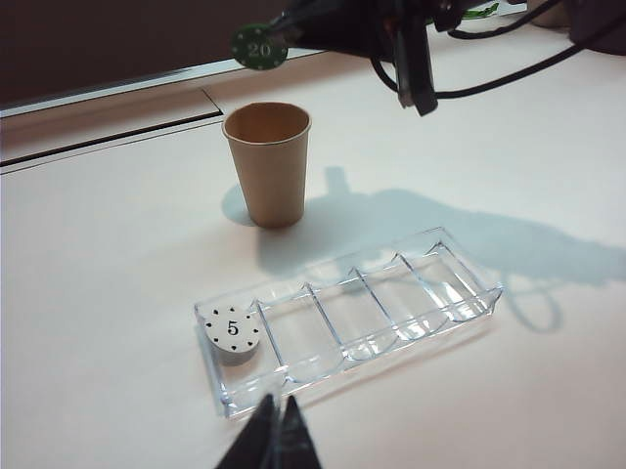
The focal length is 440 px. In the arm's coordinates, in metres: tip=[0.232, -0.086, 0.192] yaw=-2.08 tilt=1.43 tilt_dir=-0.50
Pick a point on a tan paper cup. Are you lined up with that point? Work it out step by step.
Tan paper cup: at (266, 134)
Going straight down, the gripper lands: below the image
Error right in the image ~ -0.051 m
Error up in the image ~ 0.331 m
Image right, in the arm's axes = (cos(yaw), sin(yaw)) = (cos(-2.08), sin(-2.08)) = (-0.487, -0.873)
Image up, in the arm's axes = (-sin(yaw), cos(yaw)) = (0.873, -0.487)
Move = error right * image right + error up * image up = -0.051 * (-0.487, -0.873) + 0.331 * (0.873, -0.487) = (0.314, -0.117) m
Target = tip + move = (0.232, -0.086) + (0.314, -0.117) = (0.546, -0.203) m
Length of the move = sqrt(0.314**2 + (-0.117)**2) = 0.335 m
Lined up (within 0.02 m)? 0.335 >= 0.02, so no
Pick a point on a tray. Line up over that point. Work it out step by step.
Tray: at (355, 308)
Going straight down, the gripper lands: below the image
Error right in the image ~ 0.020 m
Error up in the image ~ 0.181 m
Image right, in the arm's axes = (cos(yaw), sin(yaw)) = (cos(-2.08), sin(-2.08)) = (-0.487, -0.873)
Image up, in the arm's axes = (-sin(yaw), cos(yaw)) = (0.873, -0.487)
Move = error right * image right + error up * image up = 0.020 * (-0.487, -0.873) + 0.181 * (0.873, -0.487) = (0.148, -0.106) m
Target = tip + move = (0.232, -0.086) + (0.148, -0.106) = (0.380, -0.192) m
Length of the move = sqrt(0.148**2 + (-0.106)**2) = 0.182 m
Lined up to begin with (within 0.02 m)? 0.182 >= 0.02, so no
